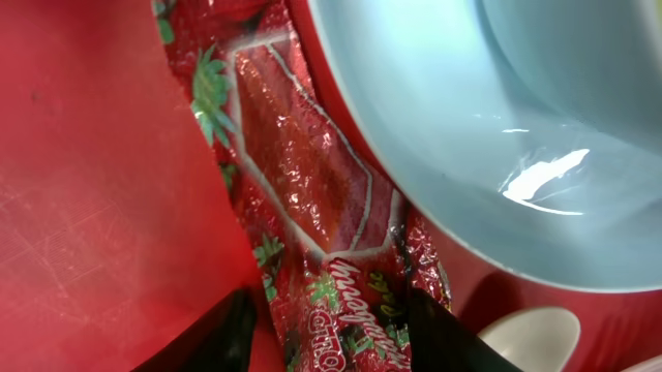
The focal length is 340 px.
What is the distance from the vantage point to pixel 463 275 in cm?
10.9

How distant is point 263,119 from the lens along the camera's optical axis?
0.08m

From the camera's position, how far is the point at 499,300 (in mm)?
113

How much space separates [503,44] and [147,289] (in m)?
0.12

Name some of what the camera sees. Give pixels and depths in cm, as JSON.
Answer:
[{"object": "wrapper", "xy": [311, 196], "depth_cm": 8.7}, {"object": "plate", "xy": [497, 135], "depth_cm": 9.7}, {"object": "red tray", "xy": [94, 208], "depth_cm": 8.6}]

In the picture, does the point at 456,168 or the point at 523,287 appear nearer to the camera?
the point at 456,168

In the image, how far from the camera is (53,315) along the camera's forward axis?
92 mm

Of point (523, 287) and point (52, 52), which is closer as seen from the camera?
point (52, 52)

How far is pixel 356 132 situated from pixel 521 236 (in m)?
0.06

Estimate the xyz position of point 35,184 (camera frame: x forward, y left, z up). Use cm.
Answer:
(8.3, 7.4, 0.1)

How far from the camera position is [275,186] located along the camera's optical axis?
84mm

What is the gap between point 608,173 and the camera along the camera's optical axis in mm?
104

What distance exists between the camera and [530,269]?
88 millimetres

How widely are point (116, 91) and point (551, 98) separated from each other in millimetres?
117

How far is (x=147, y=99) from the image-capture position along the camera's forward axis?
3.22 inches

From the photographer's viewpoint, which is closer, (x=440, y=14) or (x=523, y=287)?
(x=440, y=14)

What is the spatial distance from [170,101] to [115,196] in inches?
1.14

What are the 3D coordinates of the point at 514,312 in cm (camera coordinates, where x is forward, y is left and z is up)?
(11.5, -6.3, -4.3)
